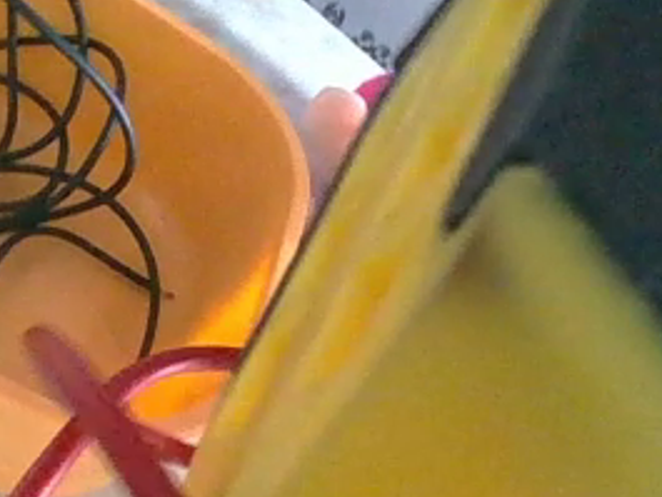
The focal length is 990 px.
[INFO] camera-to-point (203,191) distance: 0.342m
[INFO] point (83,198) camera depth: 0.328m
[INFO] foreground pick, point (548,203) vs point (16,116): Point (548,203)
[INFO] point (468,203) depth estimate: 0.046m
